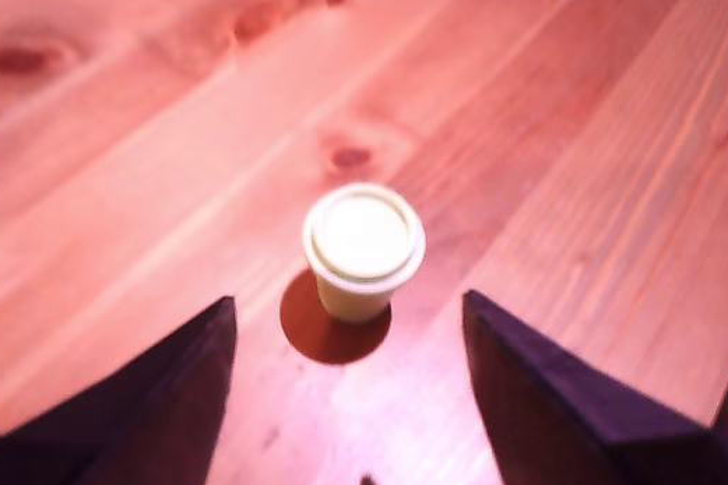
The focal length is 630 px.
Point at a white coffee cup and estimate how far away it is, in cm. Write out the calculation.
Location: (362, 234)
Edges: (310, 268), (424, 231)
Apparent size = sqrt((424 - 310)^2 + (268 - 231)^2) = 120 px
True size: about 3.6 cm
Depth = focal length * true size / apparent size = 630 * 3.6 / 120 = 18.9 cm
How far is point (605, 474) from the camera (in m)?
0.075
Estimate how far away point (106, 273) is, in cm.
21.9
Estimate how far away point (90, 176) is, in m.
0.243
